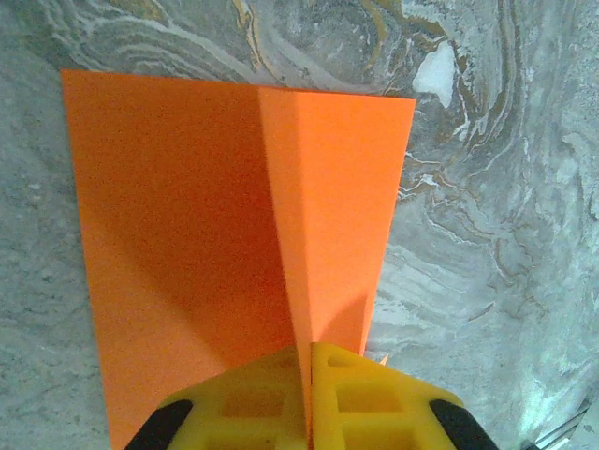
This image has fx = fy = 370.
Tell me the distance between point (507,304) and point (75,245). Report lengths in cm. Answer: 24.0 centimetres
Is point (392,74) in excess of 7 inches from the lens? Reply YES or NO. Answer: NO
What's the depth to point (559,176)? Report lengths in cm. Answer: 20.1 centimetres
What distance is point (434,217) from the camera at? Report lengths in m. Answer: 0.150 metres
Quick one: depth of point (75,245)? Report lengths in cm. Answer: 8.0 centimetres
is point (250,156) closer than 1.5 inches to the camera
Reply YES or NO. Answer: NO
